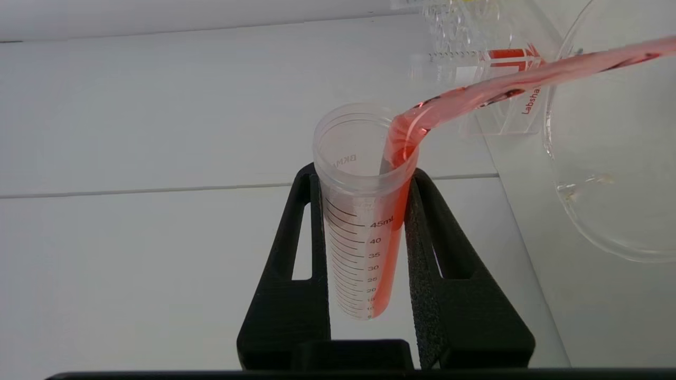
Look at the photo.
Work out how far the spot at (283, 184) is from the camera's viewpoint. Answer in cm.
42.7 cm
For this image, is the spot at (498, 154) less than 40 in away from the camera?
yep
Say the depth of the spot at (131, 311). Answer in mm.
353 mm
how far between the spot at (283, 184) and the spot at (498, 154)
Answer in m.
0.269 m
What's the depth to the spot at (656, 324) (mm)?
219 mm
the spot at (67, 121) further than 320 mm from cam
yep
